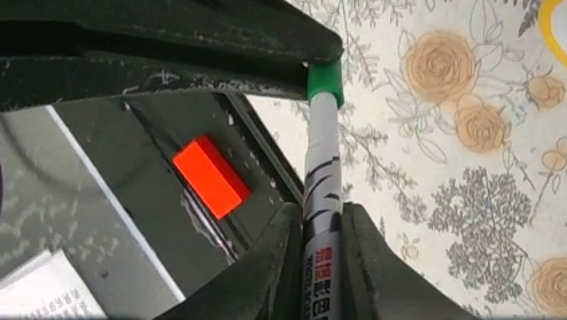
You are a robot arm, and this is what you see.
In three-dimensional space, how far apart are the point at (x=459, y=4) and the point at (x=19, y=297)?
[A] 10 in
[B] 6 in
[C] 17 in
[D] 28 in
[C] 17 in
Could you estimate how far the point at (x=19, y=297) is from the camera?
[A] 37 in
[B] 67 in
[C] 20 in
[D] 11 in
[C] 20 in
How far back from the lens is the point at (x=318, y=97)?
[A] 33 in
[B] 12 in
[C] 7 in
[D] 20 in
[C] 7 in
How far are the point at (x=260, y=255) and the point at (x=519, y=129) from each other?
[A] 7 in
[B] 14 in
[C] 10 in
[C] 10 in
